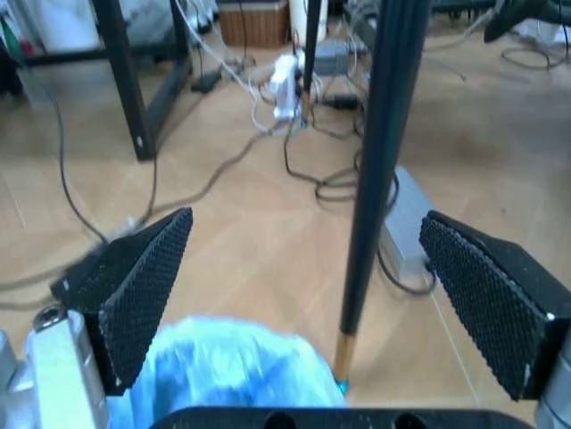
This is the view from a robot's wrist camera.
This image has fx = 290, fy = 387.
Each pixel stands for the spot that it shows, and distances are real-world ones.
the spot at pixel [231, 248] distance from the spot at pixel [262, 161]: 319 mm
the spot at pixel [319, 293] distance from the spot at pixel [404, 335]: 170 mm
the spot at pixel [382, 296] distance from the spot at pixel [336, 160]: 419 mm
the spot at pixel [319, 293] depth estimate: 603 mm
